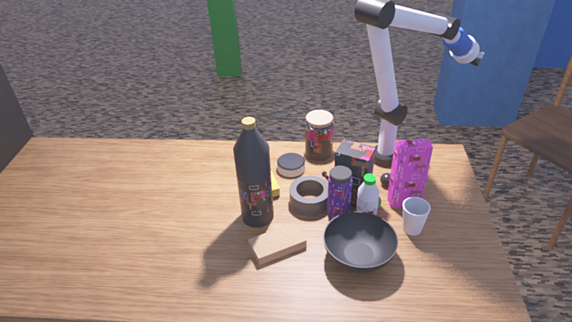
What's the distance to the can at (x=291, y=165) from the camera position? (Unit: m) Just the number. 1.35
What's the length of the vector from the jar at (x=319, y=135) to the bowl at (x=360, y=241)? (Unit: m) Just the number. 0.36
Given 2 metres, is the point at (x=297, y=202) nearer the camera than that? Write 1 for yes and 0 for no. 1
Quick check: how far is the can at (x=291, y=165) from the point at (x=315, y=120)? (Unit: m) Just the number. 0.15
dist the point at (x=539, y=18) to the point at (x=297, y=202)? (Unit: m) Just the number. 2.07
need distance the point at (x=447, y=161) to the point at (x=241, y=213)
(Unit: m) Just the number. 0.66
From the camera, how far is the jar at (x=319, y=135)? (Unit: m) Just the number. 1.35
